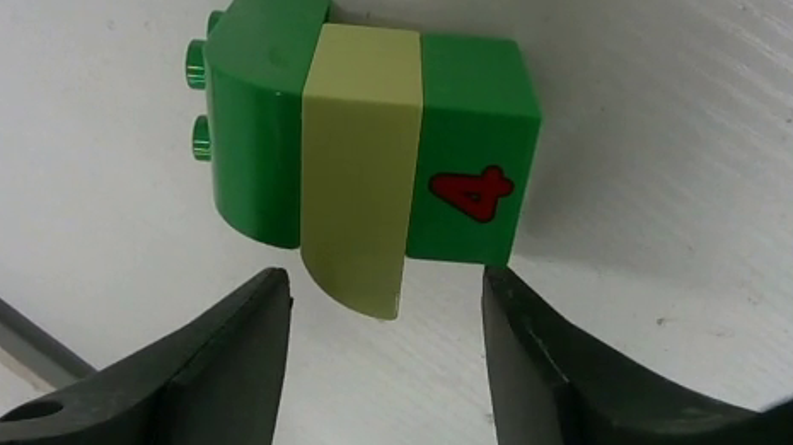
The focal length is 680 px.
Tap the pale yellow-green lego seen at [362, 92] on its left side, camera view. Does the pale yellow-green lego seen at [362, 92] end up closer or farther, relative to the green block seen at [483, 118]?
closer

When shrinking the frame from the right edge only, which survives the crop longest, the green block seen at [483, 118] or the pale yellow-green lego seen at [362, 92]?
the pale yellow-green lego

